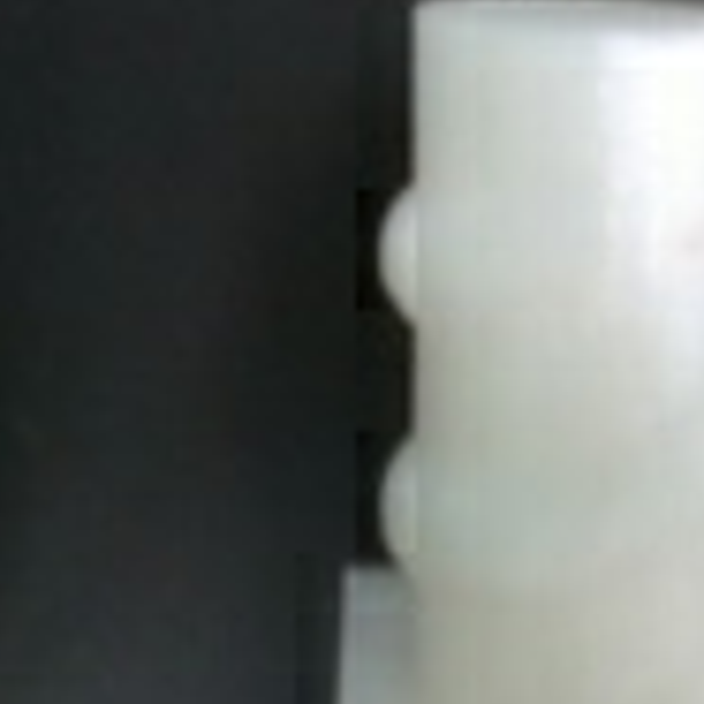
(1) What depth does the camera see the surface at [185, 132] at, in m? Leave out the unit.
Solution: 0.108
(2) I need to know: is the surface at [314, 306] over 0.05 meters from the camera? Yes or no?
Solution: yes
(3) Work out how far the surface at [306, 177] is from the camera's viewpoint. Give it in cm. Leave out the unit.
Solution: 10.8
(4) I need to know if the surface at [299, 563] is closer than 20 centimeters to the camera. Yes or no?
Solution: yes
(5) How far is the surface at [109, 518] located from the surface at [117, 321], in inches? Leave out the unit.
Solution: 0.4
